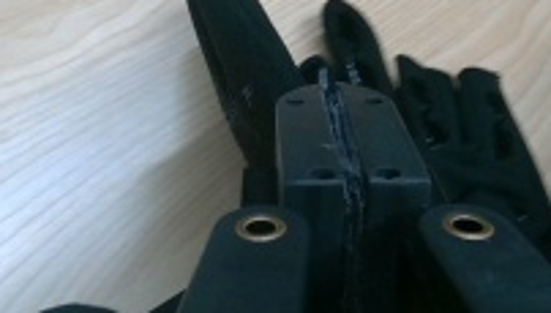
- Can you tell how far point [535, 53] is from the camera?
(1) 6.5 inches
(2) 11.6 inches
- 2
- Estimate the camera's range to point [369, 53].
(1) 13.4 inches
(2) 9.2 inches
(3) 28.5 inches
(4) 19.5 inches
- 2
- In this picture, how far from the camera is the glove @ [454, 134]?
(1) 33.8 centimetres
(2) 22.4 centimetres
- 2
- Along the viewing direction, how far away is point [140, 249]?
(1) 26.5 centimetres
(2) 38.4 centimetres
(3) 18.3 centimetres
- 3
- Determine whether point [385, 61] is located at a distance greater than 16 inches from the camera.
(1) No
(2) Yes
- 1
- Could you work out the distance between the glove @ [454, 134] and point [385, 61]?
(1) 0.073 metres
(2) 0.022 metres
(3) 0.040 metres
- 3
